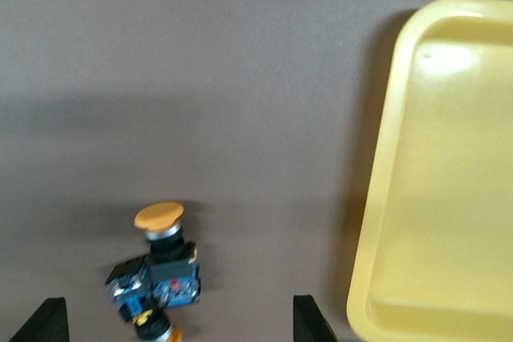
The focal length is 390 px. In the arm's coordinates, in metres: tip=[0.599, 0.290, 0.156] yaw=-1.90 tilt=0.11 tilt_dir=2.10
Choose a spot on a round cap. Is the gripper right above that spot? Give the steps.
Round cap: at (158, 217)
Going straight down, the gripper lands at: (204, 198)
Offset right in the image ≈ -0.033 m
Offset up in the image ≈ -0.006 m
Image right, in the arm's axes = (cos(yaw), sin(yaw)) = (cos(-1.90), sin(-1.90)) = (-0.323, -0.946)
Image up, in the arm's axes = (-sin(yaw), cos(yaw)) = (0.946, -0.323)
Move = offset right * image right + offset up * image up = -0.033 * (-0.323, -0.946) + (-0.006) * (0.946, -0.323) = (0.005, 0.033) m
New position = tip + move = (0.599, 0.290) + (0.005, 0.033) = (0.604, 0.323) m
Distance to move = sqrt(0.005^2 + 0.033^2) = 0.033 m
Lined up (within 0.02 m)? 0.033 >= 0.02, so no
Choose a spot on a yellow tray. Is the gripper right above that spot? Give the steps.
Yellow tray: at (436, 286)
Going straight down, the gripper lands at: (204, 198)
Offset right in the image ≈ 0.197 m
Offset up in the image ≈ -0.078 m
Image right, in the arm's axes = (cos(yaw), sin(yaw)) = (cos(-1.90), sin(-1.90)) = (-0.323, -0.946)
Image up, in the arm's axes = (-sin(yaw), cos(yaw)) = (0.946, -0.323)
Move = offset right * image right + offset up * image up = 0.197 * (-0.323, -0.946) + (-0.078) * (0.946, -0.323) = (-0.137, -0.161) m
New position = tip + move = (0.599, 0.290) + (-0.137, -0.161) = (0.462, 0.129) m
Distance to move = sqrt((-0.137)^2 + (-0.161)^2) = 0.211 m
Lined up (within 0.02 m)? 0.211 >= 0.02, so no
